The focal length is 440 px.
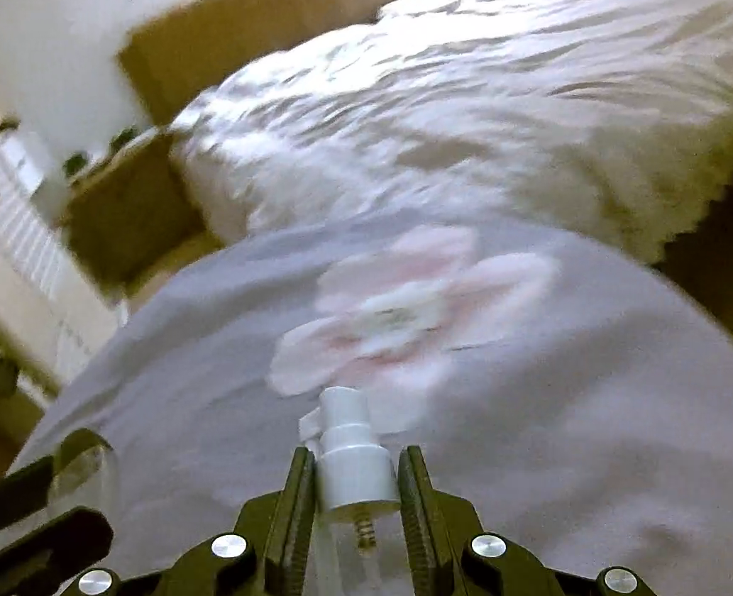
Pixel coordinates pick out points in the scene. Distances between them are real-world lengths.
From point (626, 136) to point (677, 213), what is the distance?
0.143 metres

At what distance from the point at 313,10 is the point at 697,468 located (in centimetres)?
251.0

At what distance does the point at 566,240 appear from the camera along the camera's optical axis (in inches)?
10.02

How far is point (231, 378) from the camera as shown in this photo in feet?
0.909

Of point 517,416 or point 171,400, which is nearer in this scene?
point 517,416

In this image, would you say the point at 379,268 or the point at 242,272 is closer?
the point at 379,268

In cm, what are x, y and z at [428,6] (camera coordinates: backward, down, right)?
(-188.5, -151.2, 32.6)

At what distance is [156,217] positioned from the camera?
5.947 ft

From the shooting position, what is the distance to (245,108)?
1513 mm

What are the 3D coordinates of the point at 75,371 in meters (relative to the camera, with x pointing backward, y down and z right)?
(-0.936, 0.163, -0.743)

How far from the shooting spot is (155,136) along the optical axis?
1.701 metres

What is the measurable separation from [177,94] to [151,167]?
0.456 metres

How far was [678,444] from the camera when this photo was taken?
5.32 inches

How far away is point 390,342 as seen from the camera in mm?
248

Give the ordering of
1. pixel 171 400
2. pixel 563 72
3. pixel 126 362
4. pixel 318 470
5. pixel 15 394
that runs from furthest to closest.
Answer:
pixel 563 72 > pixel 15 394 > pixel 126 362 > pixel 171 400 > pixel 318 470

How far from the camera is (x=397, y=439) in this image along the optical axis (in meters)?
0.196

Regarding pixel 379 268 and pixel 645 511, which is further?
pixel 379 268

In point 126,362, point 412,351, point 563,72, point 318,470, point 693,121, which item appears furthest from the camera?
point 563,72

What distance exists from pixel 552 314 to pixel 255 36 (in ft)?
7.488

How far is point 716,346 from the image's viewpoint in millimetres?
163

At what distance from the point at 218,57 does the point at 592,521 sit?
2.326 m

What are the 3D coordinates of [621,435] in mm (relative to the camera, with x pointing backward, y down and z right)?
(-153, 52, 106)

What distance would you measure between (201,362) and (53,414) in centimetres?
17.6
